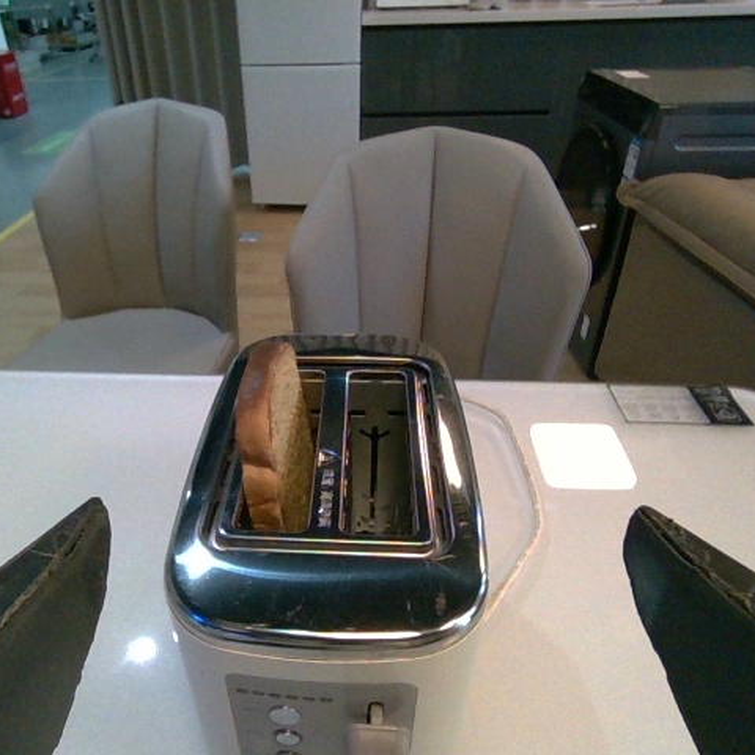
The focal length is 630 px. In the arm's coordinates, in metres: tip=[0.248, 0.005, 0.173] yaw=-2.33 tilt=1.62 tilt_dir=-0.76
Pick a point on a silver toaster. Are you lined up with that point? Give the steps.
Silver toaster: pixel (331, 607)
Where the gripper would land, going straight down: below the picture
Gap right in the picture ~ -0.006 m
Gap up in the picture ~ 0.113 m
Picture right, in the arm's axes = (cos(yaw), sin(yaw)) = (cos(-2.33), sin(-2.33)) = (-0.688, -0.725)
Picture up, in the arm's axes = (-sin(yaw), cos(yaw)) = (0.725, -0.688)
Move = gap right * picture right + gap up * picture up = -0.006 * (-0.688, -0.725) + 0.113 * (0.725, -0.688) = (0.086, -0.073) m
Target = tip + move = (0.248, 0.005) + (0.086, -0.073) = (0.334, -0.068) m
Length of the move = sqrt(0.086**2 + (-0.073)**2) = 0.113 m
Lined up (within 0.02 m)? 0.113 >= 0.02, so no
